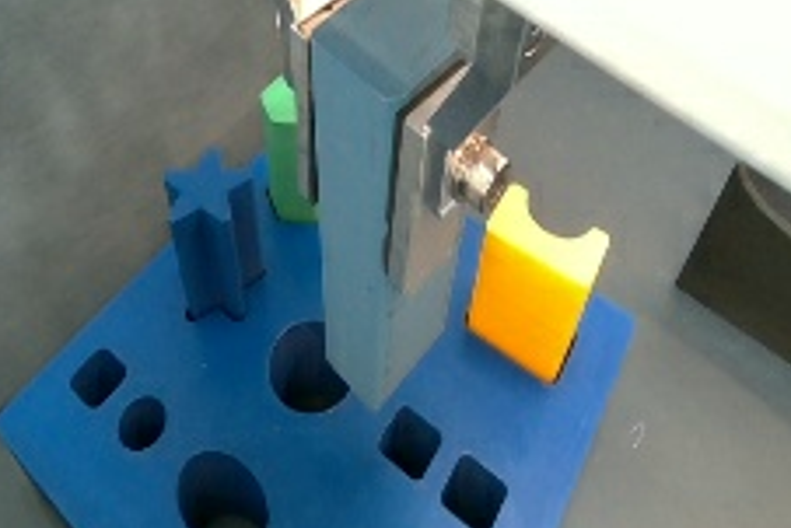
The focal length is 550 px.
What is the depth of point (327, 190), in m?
0.149
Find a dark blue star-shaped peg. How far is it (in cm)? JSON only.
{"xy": [215, 225], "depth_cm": 25.4}
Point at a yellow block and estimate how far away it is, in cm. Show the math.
Pixel: (533, 284)
Edges: (479, 264), (584, 304)
Apparent span = √((584 − 479)² + (304 − 264)²) = 112 px
Real span ≈ 4.7 cm
Depth = focal length × real span / apparent span = 550 × 4.7 / 112 = 23.1 cm
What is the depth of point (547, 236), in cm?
24.2
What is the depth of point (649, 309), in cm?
35.3
